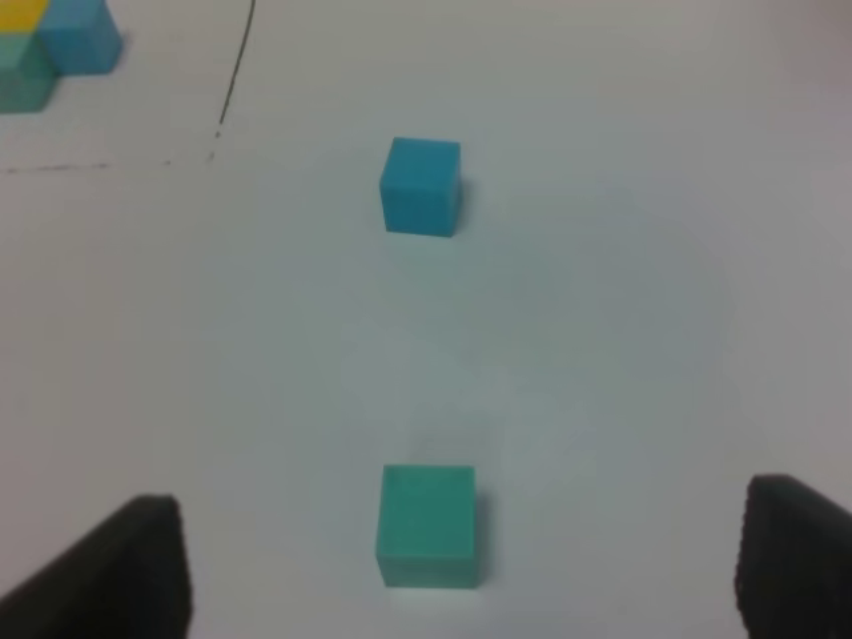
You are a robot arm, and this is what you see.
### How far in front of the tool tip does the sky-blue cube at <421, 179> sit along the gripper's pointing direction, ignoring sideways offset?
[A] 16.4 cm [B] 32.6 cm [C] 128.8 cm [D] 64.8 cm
B

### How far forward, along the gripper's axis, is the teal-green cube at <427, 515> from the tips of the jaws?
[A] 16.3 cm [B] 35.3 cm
A

